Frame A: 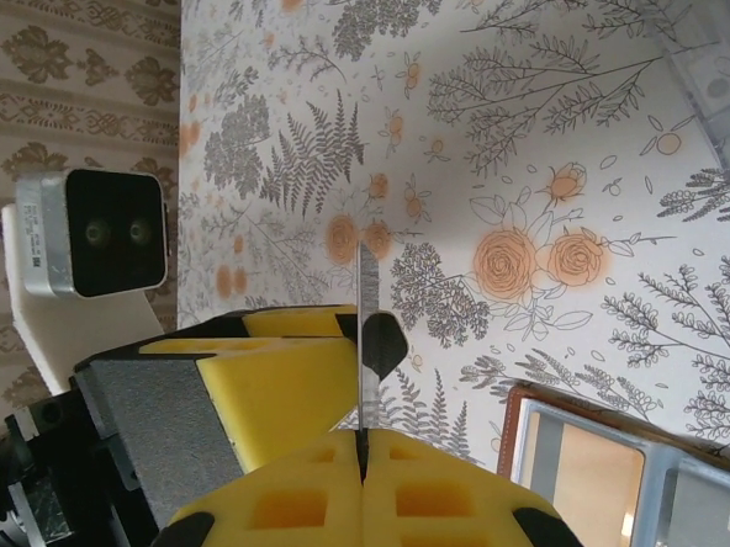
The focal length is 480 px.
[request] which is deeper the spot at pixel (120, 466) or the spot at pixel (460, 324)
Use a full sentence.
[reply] Of the spot at pixel (120, 466) and the spot at pixel (460, 324), the one farther from the camera is the spot at pixel (460, 324).
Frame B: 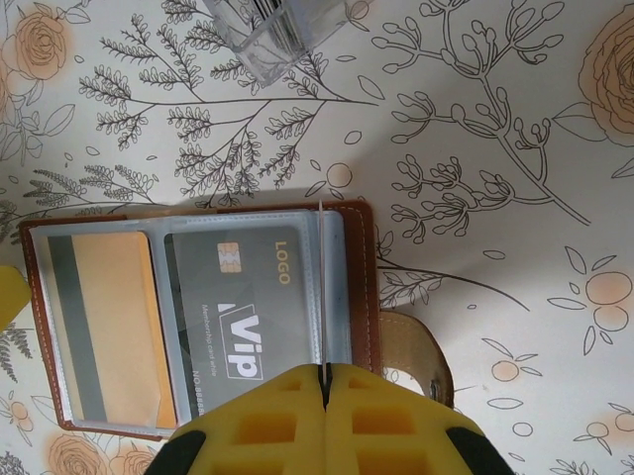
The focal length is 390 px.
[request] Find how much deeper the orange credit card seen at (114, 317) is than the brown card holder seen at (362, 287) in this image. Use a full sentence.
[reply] The extra depth of the orange credit card seen at (114, 317) over the brown card holder seen at (362, 287) is 0.024 meters.
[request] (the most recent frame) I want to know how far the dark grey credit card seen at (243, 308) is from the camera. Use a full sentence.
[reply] The camera's distance to the dark grey credit card seen at (243, 308) comes out to 0.142 meters.
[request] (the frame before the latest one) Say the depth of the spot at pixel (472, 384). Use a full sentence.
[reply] The spot at pixel (472, 384) sits 0.291 meters from the camera.
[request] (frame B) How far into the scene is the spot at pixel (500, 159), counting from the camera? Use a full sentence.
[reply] The camera sees the spot at pixel (500, 159) at a depth of 0.123 meters.
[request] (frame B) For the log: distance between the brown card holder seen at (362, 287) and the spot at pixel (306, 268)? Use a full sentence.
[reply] The direct distance between the brown card holder seen at (362, 287) and the spot at pixel (306, 268) works out to 0.021 meters.
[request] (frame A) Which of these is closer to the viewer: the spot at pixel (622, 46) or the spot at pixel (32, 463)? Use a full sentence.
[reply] The spot at pixel (622, 46) and the spot at pixel (32, 463) differ in depth, and the closer of them is the spot at pixel (32, 463).
